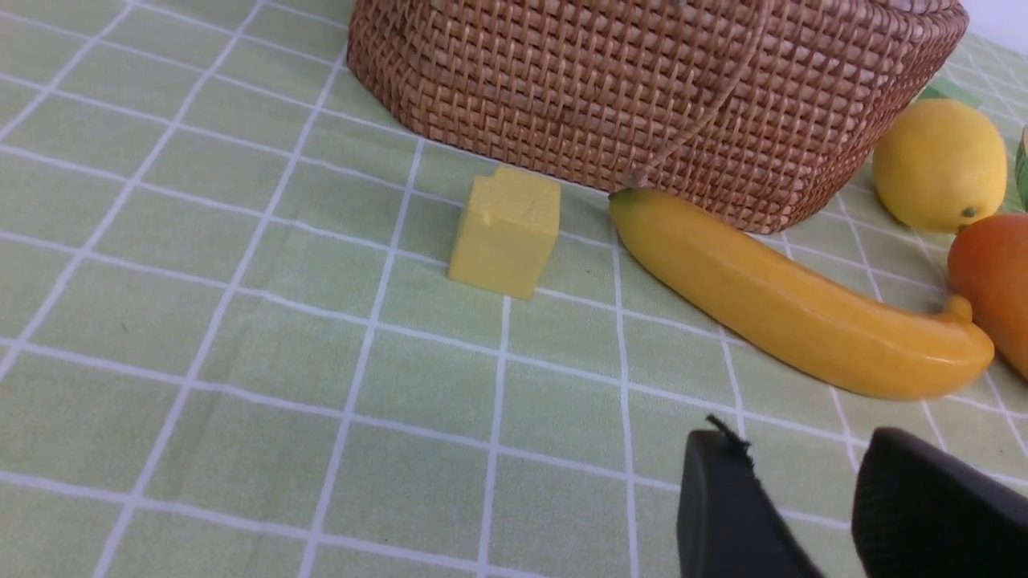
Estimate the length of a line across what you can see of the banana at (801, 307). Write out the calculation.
Real size: about 15.6 cm
Edges: (624, 245), (983, 371)
Size in the image = sqrt((983 - 624)^2 + (371 - 245)^2) = 380 px
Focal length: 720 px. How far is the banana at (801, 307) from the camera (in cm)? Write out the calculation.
Distance from the camera = focal length * real size / size in the image = 720 * 15.6 / 380 = 29.6 cm
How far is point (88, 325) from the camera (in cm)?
21.4
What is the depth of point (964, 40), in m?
0.701
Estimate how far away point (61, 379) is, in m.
0.200
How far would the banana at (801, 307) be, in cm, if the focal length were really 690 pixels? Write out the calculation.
Distance from the camera = focal length * real size / size in the image = 690 * 15.6 / 380 = 28.3 cm
